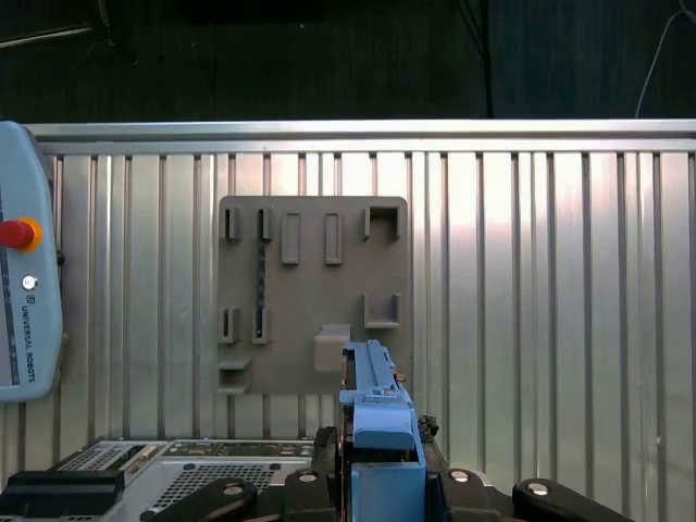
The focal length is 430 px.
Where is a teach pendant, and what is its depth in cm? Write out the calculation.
Location: (23, 261)
Endpoints: (31, 135), (31, 399)
Span in the image = 399 - 135 = 264 px
Physical span ≈ 27.7 cm
Distance = focal length · physical span / span in the image = 430 · 27.7 / 264 = 45.1 cm
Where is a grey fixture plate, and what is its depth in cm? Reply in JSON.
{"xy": [314, 294], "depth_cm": 46.6}
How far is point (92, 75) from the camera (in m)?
1.307
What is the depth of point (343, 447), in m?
0.133
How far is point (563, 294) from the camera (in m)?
0.475
